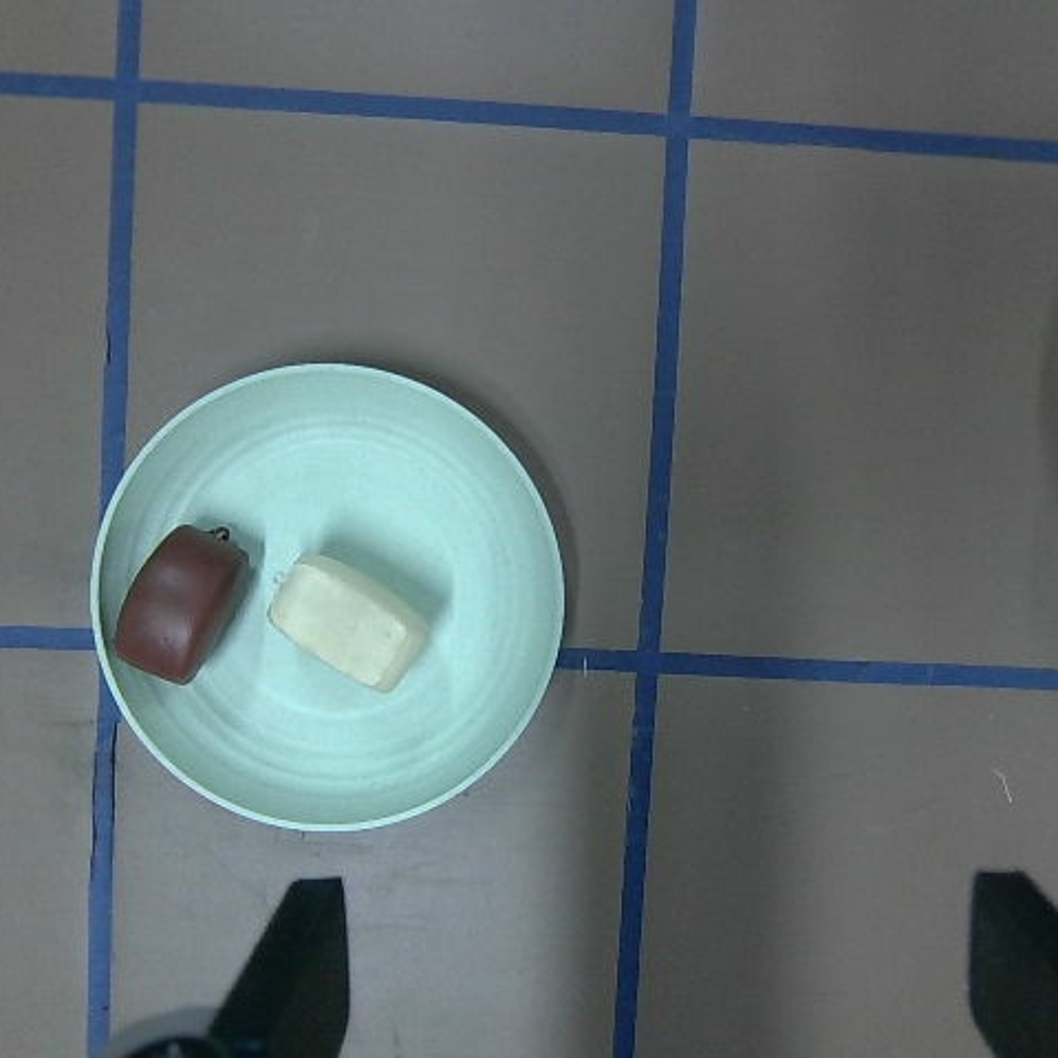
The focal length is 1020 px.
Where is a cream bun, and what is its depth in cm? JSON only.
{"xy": [351, 622], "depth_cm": 41.7}
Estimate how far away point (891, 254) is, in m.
0.461
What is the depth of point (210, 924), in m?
0.467
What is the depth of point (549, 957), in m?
0.473
